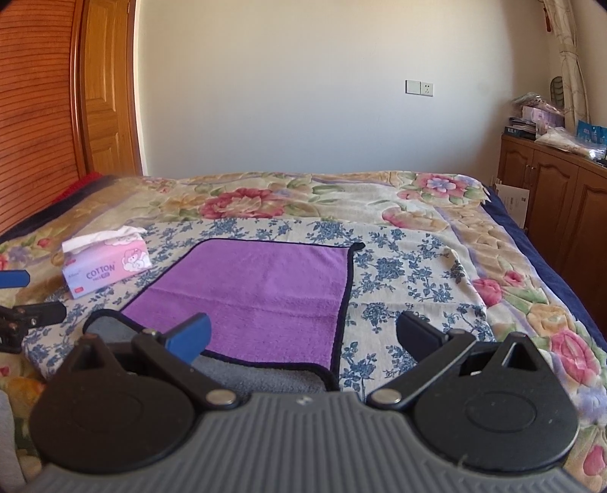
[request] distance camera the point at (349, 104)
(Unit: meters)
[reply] 1.49 m.
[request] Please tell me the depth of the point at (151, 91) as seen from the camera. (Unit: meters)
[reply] 1.58 m.
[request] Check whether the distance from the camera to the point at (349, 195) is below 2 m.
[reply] Yes.
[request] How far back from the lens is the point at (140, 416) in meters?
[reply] 0.04 m.
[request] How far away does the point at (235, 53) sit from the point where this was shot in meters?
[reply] 1.41 m.
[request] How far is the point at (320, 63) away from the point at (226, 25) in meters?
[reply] 0.68 m.
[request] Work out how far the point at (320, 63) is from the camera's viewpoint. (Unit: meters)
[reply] 1.40 m.
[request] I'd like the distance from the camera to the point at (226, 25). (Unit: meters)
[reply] 1.32 m.
